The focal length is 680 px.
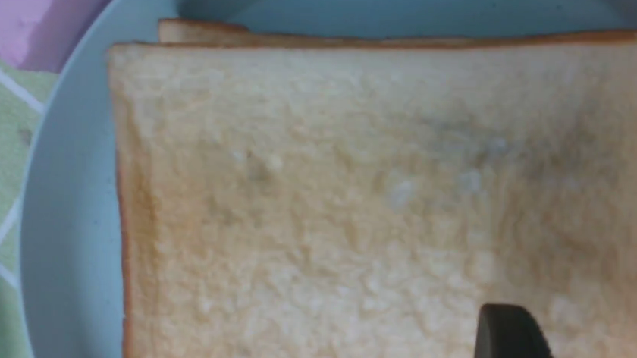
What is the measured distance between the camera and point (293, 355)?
5.74 inches

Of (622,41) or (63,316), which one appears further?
(63,316)

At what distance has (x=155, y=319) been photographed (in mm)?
151

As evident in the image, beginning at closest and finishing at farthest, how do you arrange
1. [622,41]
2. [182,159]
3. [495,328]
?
[495,328] < [622,41] < [182,159]

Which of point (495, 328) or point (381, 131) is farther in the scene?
point (381, 131)

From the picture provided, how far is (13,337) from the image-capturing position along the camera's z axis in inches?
8.49

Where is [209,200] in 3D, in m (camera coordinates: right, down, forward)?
(-0.023, 0.005, 0.148)

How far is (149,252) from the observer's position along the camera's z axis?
5.95 inches

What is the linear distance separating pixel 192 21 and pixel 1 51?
0.151 ft

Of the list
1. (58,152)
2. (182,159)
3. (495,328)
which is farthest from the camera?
(58,152)

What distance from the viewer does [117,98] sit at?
15.2 centimetres

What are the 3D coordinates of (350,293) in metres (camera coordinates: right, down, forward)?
(0.007, 0.024, 0.143)

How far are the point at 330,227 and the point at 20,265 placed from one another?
3.74 inches

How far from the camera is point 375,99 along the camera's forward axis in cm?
14.0

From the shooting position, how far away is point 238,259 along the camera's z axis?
147mm

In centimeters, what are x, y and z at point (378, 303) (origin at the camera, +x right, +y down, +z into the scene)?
(1.3, 2.6, 14.1)

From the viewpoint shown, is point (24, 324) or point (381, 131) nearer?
point (381, 131)

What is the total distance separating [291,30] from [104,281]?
3.55 inches

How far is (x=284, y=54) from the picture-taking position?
143mm

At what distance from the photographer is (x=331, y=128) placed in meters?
0.142

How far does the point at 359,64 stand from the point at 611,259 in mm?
63

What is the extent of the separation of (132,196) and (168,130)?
1.7cm

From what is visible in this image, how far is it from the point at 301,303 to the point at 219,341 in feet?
0.066
